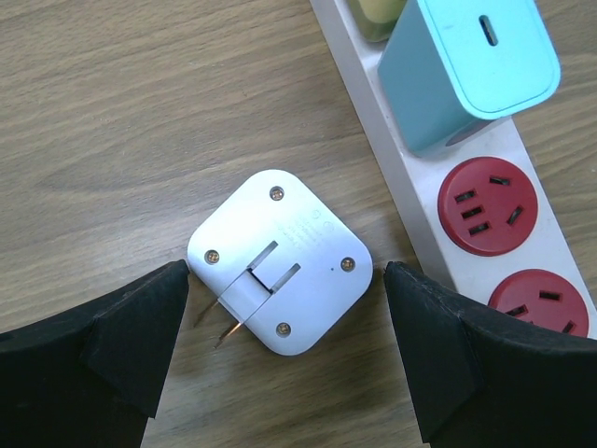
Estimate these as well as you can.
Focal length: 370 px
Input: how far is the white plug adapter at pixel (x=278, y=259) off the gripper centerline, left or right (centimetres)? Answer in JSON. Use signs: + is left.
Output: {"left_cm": 0.3}
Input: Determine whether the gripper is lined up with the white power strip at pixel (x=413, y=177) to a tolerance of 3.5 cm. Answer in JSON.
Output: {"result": false}
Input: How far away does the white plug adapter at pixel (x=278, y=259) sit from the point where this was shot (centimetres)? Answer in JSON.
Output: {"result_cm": 14.5}
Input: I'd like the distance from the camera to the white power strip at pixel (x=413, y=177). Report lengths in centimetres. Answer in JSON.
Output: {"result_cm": 13.4}
